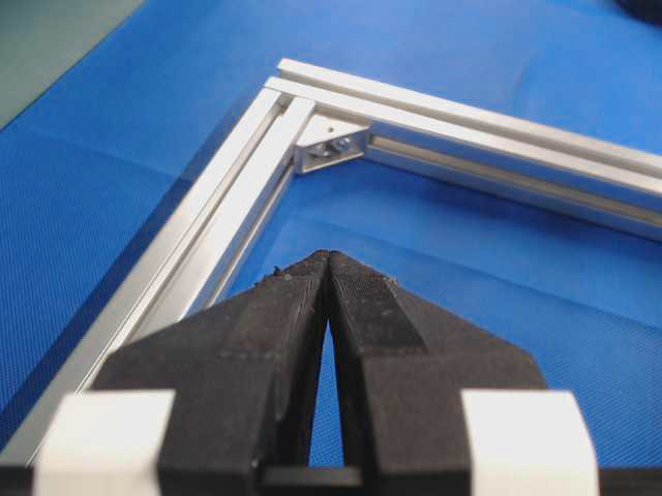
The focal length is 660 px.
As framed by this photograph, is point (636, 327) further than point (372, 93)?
No

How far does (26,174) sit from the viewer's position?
0.32 meters

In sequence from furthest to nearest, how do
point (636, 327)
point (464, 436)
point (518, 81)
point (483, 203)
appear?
point (518, 81)
point (483, 203)
point (636, 327)
point (464, 436)

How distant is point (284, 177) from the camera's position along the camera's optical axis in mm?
324

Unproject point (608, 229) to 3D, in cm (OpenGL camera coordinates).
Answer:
(13.9, 0.7, -31.4)

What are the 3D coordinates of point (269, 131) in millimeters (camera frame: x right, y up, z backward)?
(-24, 55, -322)

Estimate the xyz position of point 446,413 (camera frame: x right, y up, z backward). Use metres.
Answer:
(0.013, -0.017, -0.065)

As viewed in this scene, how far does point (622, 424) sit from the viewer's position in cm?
24.5

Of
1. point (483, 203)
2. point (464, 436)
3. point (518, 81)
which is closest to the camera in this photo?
point (464, 436)

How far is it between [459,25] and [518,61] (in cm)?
5.2

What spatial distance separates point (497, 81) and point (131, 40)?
22.6 cm

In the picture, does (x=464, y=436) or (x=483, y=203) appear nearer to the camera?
(x=464, y=436)

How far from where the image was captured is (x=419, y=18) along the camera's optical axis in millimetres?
445

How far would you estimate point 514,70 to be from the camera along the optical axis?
409mm

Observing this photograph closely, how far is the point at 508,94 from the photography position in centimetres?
39.1

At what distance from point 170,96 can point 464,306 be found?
205 mm

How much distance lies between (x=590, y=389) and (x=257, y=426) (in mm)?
224

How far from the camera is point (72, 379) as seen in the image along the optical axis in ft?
0.74

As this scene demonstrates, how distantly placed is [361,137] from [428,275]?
0.08 meters

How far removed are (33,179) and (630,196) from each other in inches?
11.21

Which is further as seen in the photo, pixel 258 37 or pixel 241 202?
pixel 258 37

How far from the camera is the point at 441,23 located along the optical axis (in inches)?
17.43

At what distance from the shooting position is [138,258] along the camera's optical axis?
0.29 meters
